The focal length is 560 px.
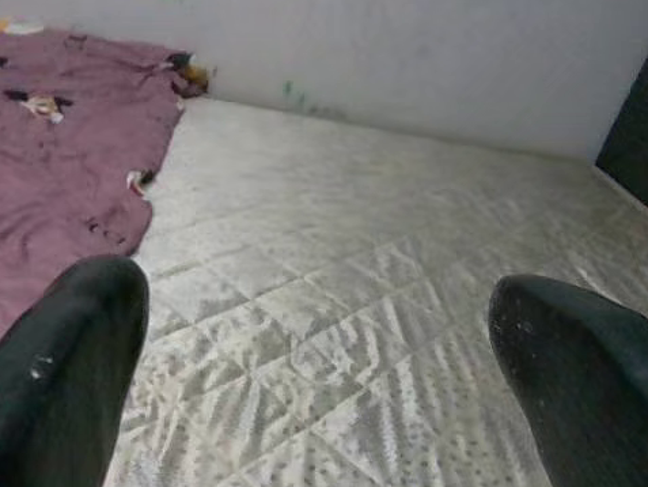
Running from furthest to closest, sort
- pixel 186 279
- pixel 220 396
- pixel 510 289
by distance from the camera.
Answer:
pixel 186 279
pixel 220 396
pixel 510 289

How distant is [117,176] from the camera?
0.885m

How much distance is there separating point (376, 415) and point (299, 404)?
0.283ft

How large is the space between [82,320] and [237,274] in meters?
0.711

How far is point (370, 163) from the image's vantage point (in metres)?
1.239

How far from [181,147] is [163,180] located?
15.6cm

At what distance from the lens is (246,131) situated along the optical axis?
124.3 cm

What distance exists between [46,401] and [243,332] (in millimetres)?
627

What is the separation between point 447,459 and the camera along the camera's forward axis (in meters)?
0.582

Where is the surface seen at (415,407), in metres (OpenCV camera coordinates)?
(0.102, 0.186, 0.633)

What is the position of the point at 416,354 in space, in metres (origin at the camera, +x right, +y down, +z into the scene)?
(0.117, 0.142, 0.715)

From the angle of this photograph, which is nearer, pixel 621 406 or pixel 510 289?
pixel 621 406

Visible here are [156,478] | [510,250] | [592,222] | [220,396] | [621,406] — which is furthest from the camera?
[592,222]

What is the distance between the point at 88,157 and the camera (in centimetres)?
92.4

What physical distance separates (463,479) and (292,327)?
0.265m

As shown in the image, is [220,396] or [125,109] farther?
[125,109]

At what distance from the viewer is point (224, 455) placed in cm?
52.3

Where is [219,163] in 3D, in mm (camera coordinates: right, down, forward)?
(-205, -154, 1072)

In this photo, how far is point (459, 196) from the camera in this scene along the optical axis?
118.5cm

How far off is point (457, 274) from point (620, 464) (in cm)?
86.0

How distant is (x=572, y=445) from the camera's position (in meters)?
0.079

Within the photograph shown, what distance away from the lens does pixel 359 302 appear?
783mm

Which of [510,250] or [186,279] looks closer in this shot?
[186,279]
